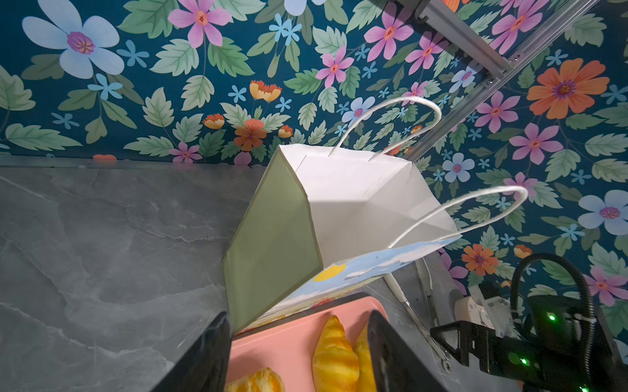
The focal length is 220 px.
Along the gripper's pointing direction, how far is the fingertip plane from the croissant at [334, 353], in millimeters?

The forward distance from the fingertips along the gripper's axis to the croissant at [334, 353] is 141 mm.

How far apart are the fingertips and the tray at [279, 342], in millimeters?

Measured from the fingertips, the tray at [279, 342] is 312 mm away.

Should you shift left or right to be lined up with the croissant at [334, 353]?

To grasp the croissant at [334, 353], the jaws have to slide right.

